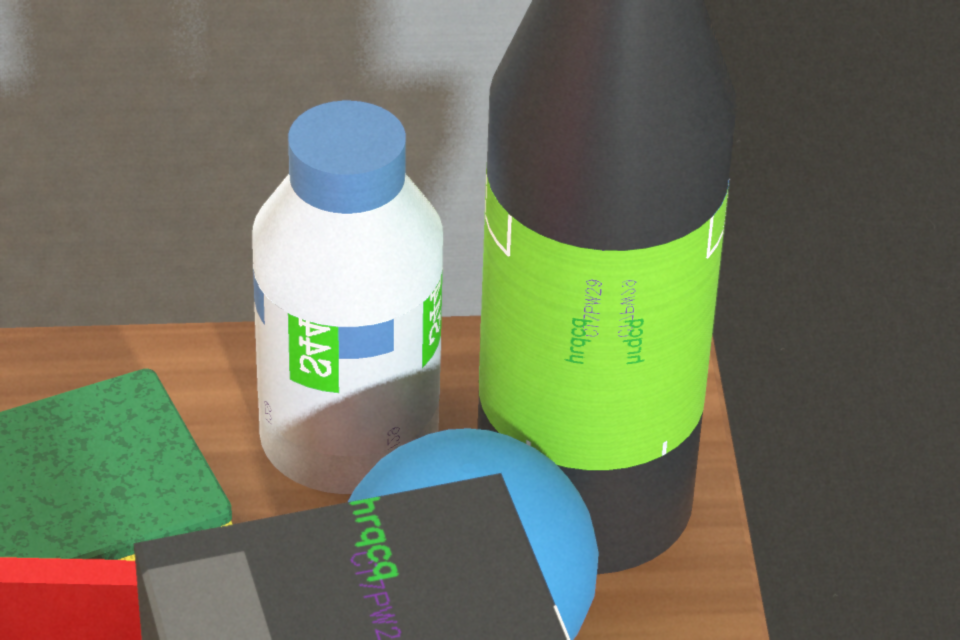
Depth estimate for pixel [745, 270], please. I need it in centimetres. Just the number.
223.8
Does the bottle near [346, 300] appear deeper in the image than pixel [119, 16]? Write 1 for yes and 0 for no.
0
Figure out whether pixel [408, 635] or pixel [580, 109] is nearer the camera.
pixel [408, 635]
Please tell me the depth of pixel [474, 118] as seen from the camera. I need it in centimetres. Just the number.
118.9
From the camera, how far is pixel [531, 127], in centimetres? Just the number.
66.8
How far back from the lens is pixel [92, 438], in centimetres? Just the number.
75.6
